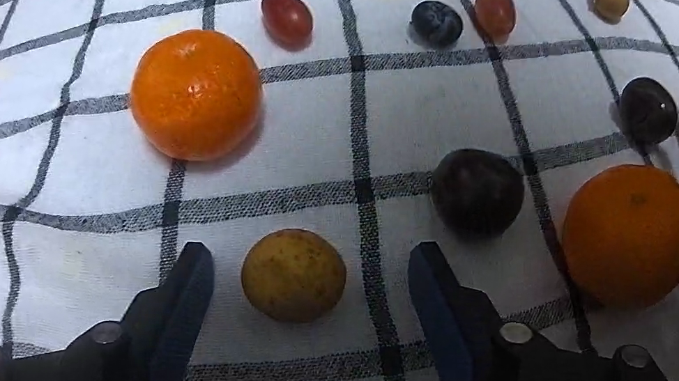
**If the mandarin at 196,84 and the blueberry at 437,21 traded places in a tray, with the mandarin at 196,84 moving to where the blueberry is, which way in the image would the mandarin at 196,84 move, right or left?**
right

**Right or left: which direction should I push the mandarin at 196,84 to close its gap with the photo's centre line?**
right

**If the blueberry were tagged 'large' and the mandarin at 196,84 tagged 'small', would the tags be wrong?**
yes

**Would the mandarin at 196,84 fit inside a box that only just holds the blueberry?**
no

